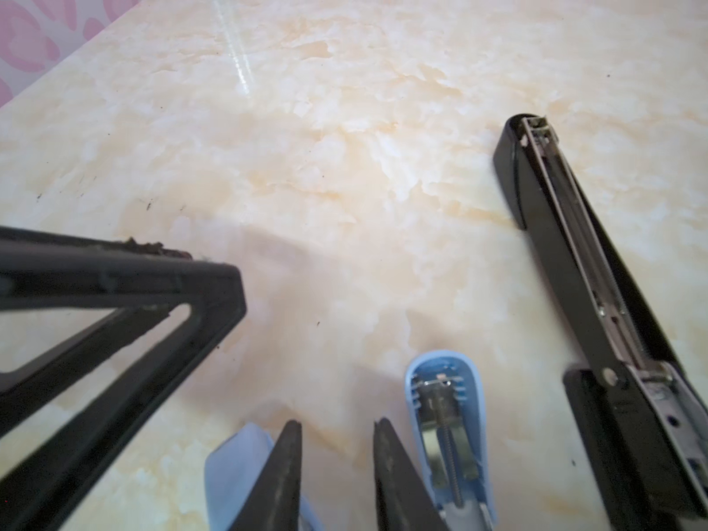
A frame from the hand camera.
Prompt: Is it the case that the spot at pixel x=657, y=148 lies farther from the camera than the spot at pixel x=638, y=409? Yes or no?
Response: yes

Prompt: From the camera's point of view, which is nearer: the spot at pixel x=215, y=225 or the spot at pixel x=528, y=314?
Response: The spot at pixel x=528, y=314, I think.

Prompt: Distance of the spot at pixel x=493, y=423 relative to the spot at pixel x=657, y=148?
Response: Straight line: 20.4 cm.

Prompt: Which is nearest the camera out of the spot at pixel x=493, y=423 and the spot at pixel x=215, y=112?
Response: The spot at pixel x=493, y=423, it seems.

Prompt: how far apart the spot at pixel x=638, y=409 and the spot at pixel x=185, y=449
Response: About 18.6 cm.

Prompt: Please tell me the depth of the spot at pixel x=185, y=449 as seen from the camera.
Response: The camera is 13.4 cm from the spot at pixel x=185, y=449.

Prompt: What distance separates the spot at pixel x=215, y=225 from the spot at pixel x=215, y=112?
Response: Straight line: 11.5 cm.

